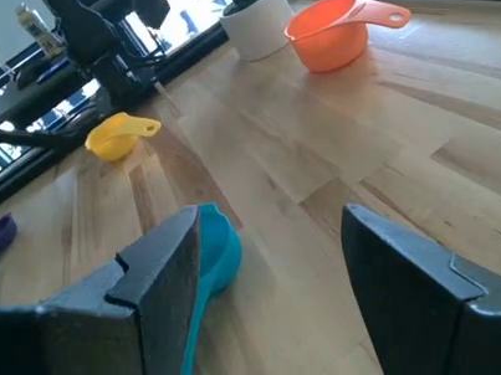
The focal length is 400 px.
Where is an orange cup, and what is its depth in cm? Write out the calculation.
Location: (330, 32)
Edge pixels: (297, 54), (381, 2)
Size in the image = √((381 - 297)² + (54 - 2)²) = 99 px
Real size ≈ 9.9 cm
Depth = focal length · real size / size in the image = 400 · 9.9 / 99 = 40.0 cm
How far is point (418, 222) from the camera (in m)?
0.247
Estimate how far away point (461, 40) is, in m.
0.364
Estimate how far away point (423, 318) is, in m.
0.068
